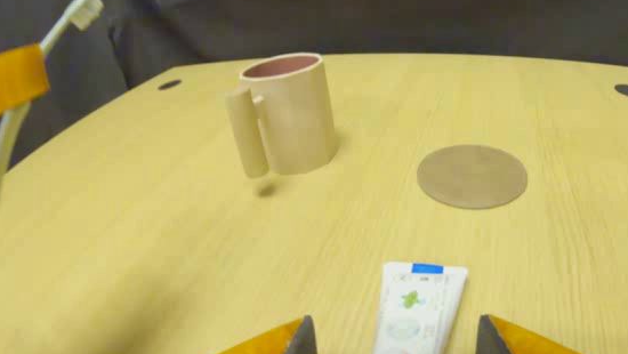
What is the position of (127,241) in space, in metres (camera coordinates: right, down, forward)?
(-0.165, 0.062, 0.284)

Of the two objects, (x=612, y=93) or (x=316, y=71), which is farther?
(x=612, y=93)

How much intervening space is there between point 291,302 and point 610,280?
190mm

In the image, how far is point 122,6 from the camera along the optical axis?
886 mm

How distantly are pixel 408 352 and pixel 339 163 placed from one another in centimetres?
20.5

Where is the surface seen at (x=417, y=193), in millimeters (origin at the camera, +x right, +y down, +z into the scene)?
(77, 14, 266)

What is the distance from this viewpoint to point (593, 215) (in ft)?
0.652

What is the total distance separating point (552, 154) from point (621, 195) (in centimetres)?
7.9

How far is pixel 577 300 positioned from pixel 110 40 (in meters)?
1.261

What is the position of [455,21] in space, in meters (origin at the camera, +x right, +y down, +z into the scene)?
(0.232, -0.311, 0.550)

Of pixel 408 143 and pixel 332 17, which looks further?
pixel 332 17

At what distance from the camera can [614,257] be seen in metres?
0.164

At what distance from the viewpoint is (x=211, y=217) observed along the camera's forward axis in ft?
0.955

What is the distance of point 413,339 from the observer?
0.152 metres

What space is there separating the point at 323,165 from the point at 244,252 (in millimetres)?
119

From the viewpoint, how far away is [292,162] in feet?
1.046

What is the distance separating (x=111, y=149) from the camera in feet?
1.539

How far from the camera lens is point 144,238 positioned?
28.3 cm

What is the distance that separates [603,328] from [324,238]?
186mm

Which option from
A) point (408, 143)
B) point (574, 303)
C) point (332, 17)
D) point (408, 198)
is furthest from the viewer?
point (332, 17)

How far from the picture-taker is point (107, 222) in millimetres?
313

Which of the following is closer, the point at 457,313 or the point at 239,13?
the point at 457,313

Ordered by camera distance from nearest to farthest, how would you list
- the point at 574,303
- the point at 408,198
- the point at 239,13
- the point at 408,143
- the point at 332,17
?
the point at 574,303, the point at 408,198, the point at 408,143, the point at 332,17, the point at 239,13
